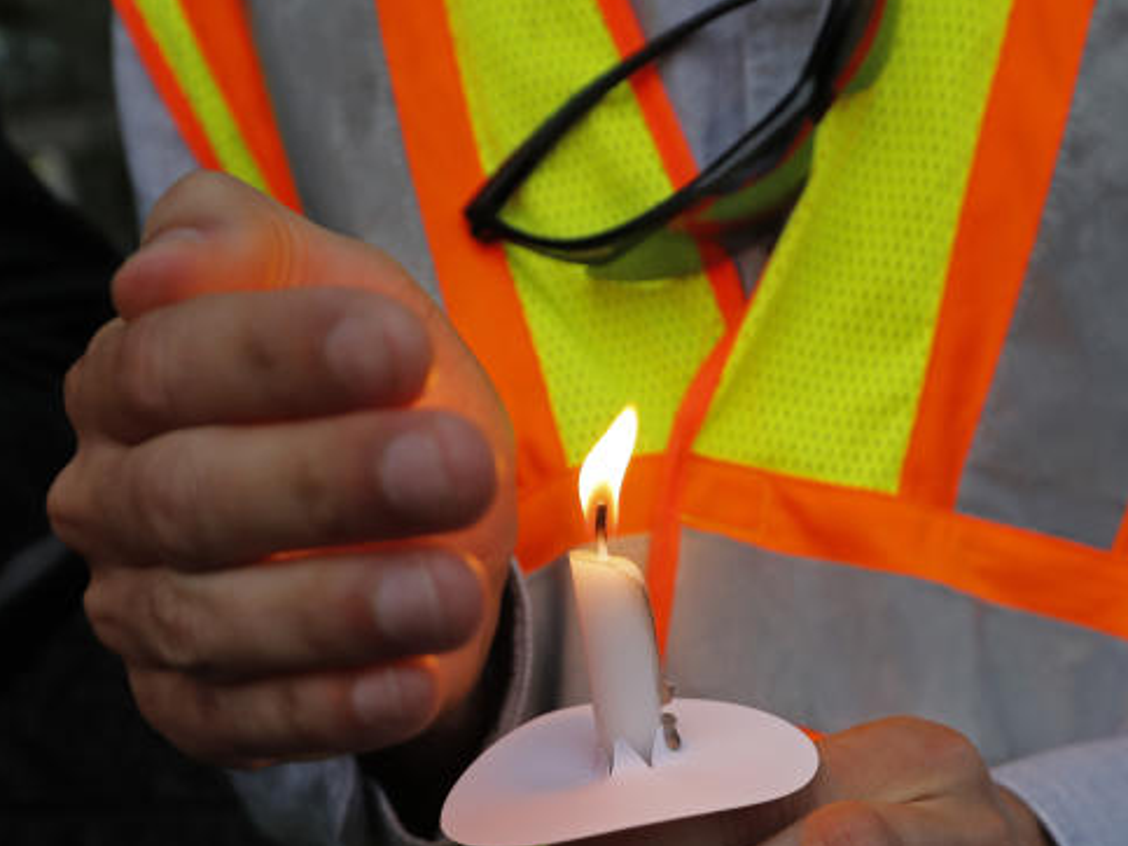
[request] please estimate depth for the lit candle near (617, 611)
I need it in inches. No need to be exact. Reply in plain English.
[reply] The lit candle near (617, 611) sits about 14 inches away.
